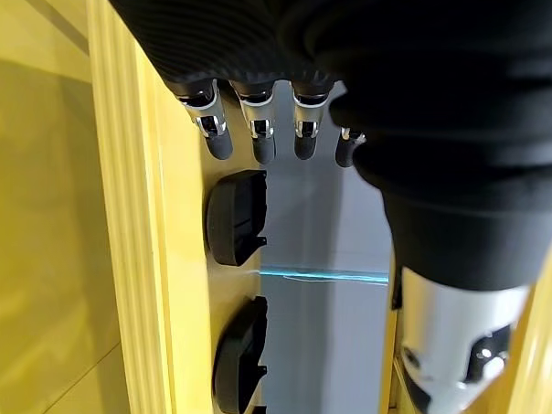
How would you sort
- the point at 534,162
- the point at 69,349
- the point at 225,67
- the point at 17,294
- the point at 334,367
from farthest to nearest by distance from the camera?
the point at 334,367 > the point at 69,349 > the point at 17,294 > the point at 225,67 > the point at 534,162

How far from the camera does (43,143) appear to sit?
18.09 inches

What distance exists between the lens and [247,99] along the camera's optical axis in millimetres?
149

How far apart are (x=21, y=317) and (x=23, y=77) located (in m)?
0.350

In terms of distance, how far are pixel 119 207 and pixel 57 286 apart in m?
0.361

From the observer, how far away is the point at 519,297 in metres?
0.056

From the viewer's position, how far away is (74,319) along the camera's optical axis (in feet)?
1.627

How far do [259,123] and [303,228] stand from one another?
755 millimetres

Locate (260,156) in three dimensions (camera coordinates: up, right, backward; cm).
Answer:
(3.4, -1.1, -19.4)

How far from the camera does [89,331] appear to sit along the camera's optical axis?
0.529 meters

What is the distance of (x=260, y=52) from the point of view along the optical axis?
81 mm

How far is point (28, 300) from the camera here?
0.417 metres

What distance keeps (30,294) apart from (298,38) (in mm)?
539

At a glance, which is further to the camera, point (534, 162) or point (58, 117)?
point (58, 117)

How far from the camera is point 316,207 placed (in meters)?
0.889

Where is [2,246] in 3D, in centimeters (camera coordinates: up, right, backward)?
(-5.3, -36.8, -38.5)

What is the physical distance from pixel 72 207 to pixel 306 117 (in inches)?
19.96

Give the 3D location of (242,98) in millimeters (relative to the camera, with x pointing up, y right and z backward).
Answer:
(56, -17, -150)

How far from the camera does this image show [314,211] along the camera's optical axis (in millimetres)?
892

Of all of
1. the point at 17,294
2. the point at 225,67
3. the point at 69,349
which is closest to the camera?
the point at 225,67

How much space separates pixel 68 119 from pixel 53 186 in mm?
125

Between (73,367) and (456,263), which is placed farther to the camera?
(73,367)
